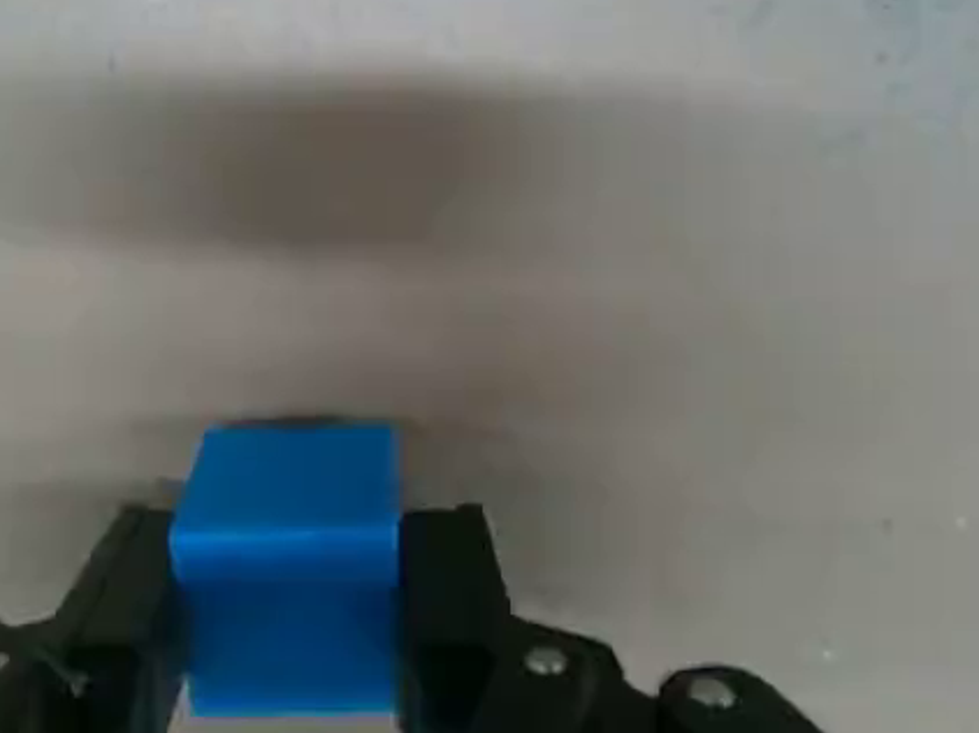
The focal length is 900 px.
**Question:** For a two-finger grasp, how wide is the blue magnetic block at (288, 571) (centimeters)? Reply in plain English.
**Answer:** The span of the blue magnetic block at (288, 571) from edge to edge is 3.2 centimeters.

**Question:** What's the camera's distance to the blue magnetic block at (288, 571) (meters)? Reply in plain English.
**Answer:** Looking through the camera, the blue magnetic block at (288, 571) is about 0.126 meters away.

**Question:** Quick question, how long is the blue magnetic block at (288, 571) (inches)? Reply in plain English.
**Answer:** In real life, the blue magnetic block at (288, 571) is about 1.8 inches long.

